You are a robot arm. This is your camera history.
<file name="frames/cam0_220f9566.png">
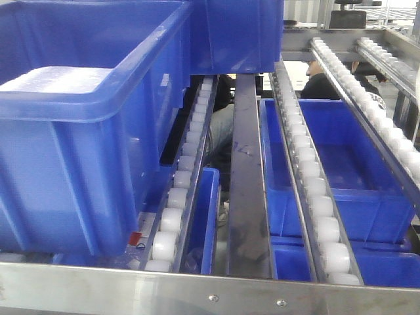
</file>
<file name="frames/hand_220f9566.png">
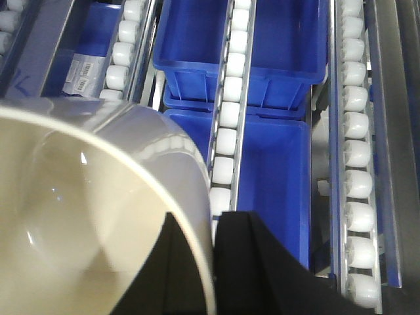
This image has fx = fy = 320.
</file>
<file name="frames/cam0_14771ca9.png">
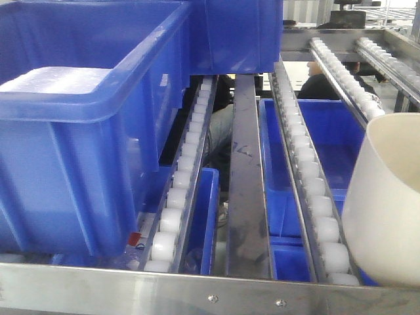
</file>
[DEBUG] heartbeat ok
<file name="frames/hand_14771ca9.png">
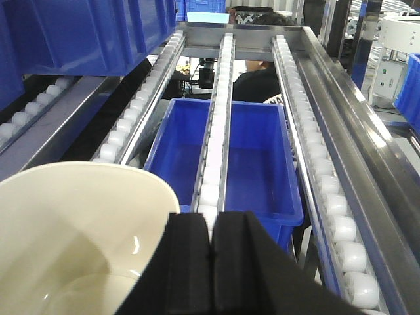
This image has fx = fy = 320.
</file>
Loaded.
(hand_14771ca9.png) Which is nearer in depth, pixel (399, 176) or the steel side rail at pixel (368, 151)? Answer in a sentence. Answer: Of pixel (399, 176) and the steel side rail at pixel (368, 151), the lower depth value goes to pixel (399, 176).
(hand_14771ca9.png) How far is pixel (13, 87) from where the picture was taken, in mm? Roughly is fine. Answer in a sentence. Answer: Relative to the camera, pixel (13, 87) sits at a depth of 543 millimeters.
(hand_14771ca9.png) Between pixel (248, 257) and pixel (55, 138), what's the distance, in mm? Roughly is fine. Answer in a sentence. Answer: From pixel (248, 257) to pixel (55, 138) it is 403 millimeters.
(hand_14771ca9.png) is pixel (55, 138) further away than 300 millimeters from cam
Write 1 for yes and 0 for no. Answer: 1
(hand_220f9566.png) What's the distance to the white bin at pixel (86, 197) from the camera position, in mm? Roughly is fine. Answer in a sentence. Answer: The distance from the camera to the white bin at pixel (86, 197) is 167 millimeters.
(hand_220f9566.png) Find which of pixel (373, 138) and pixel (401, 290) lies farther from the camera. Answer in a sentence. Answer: Out of pixel (373, 138) and pixel (401, 290), the one further from the camera is pixel (373, 138).
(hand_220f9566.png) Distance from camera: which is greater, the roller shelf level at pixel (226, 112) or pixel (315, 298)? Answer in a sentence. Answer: Of the pair the roller shelf level at pixel (226, 112) and pixel (315, 298), the one farther out is the roller shelf level at pixel (226, 112).
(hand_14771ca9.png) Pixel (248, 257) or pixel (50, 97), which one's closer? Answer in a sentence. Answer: Of the two, pixel (50, 97) and pixel (248, 257), the one nearest the camera is pixel (248, 257).
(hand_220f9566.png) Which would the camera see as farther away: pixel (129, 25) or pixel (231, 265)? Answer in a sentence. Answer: When pixel (129, 25) and pixel (231, 265) are compared by camera distance, the farther is pixel (129, 25).
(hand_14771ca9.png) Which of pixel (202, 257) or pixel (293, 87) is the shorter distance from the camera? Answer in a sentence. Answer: Of pixel (202, 257) and pixel (293, 87), the camera is closer to pixel (202, 257).
